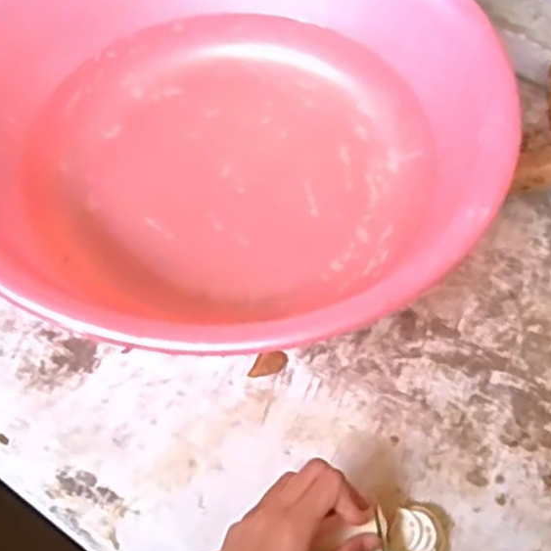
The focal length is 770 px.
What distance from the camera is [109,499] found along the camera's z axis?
1.726 feet

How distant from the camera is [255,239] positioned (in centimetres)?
62.1

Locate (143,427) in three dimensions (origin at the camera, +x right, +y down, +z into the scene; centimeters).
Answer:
(-9.4, 10.9, 55.3)

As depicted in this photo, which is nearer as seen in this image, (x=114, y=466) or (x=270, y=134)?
(x=114, y=466)

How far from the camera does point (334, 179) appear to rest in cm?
64.4

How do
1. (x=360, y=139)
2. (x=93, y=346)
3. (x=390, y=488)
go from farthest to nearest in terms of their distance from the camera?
(x=360, y=139)
(x=93, y=346)
(x=390, y=488)

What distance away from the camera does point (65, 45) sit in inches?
26.71

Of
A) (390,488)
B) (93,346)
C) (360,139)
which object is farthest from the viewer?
(360,139)

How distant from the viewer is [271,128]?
671 mm

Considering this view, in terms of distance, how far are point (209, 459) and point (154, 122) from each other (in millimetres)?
298

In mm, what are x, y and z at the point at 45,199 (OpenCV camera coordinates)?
(-175, -57, 620)

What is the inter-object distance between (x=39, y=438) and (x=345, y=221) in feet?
0.927

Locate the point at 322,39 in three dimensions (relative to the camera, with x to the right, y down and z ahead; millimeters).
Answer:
(43, -206, 700)

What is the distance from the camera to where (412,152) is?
645 millimetres

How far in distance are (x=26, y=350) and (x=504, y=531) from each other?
0.371 meters

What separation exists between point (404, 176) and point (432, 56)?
0.096 metres

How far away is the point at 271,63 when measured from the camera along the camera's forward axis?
2.297ft

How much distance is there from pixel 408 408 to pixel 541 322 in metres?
0.130

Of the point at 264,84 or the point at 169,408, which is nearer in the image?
the point at 169,408

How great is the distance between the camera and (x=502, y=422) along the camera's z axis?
0.541m

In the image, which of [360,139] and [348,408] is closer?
[348,408]

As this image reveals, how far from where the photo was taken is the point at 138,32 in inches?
27.92

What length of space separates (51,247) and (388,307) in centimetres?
26.3
